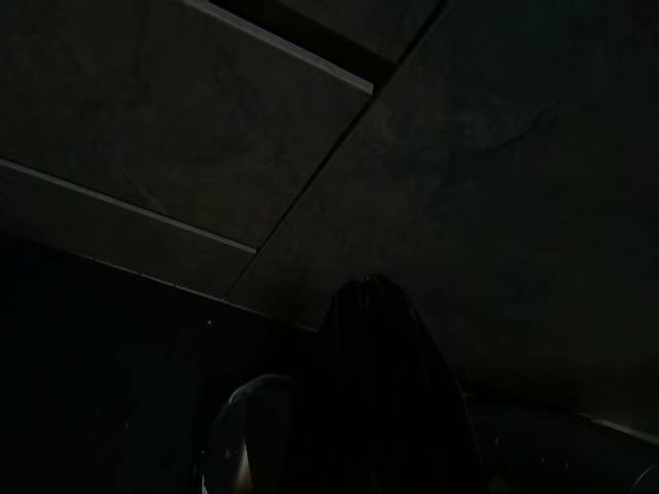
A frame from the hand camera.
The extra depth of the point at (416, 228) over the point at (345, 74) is 12.0 cm.
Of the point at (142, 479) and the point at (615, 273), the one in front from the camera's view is the point at (615, 273).
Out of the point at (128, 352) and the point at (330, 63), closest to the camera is the point at (330, 63).
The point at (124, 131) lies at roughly 28.4 cm from the camera.
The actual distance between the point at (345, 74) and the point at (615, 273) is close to 27.1 cm.
